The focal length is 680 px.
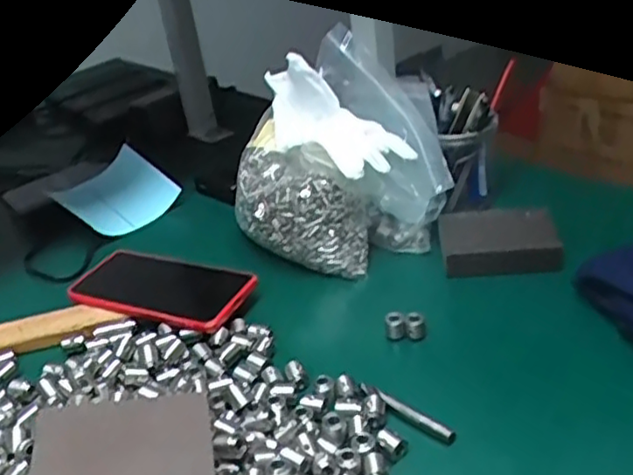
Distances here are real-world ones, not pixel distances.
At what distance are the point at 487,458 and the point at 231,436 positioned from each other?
282 mm

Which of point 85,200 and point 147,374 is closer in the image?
point 147,374

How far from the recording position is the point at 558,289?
22.92 inches

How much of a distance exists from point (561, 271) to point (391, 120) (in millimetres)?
209

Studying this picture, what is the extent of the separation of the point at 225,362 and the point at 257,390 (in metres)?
0.05

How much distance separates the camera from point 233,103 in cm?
108.2

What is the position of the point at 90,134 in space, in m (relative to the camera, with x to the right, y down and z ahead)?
(-0.312, -0.142, 0.938)

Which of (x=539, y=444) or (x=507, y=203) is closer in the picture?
(x=539, y=444)

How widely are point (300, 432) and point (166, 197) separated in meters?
0.39

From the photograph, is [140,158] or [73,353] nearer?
[73,353]

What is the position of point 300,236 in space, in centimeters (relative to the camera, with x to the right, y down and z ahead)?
(-1.5, -0.1, 61.2)

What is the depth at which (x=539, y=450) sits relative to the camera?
0.58 m

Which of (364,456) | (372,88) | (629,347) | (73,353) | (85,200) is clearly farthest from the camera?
(85,200)

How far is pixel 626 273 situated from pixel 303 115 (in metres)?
0.32

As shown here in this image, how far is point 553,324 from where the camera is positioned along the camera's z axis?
0.56 meters

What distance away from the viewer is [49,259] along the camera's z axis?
2.369ft

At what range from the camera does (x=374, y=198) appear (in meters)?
0.69

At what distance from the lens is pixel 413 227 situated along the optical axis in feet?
2.17

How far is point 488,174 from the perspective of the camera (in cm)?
72.1

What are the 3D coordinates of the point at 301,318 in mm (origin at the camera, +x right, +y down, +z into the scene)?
(-16, 82, 689)

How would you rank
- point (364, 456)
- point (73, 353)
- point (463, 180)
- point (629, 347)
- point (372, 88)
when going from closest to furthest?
point (364, 456) < point (629, 347) < point (73, 353) < point (372, 88) < point (463, 180)

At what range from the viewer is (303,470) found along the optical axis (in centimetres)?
43.0

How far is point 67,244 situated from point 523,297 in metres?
0.47
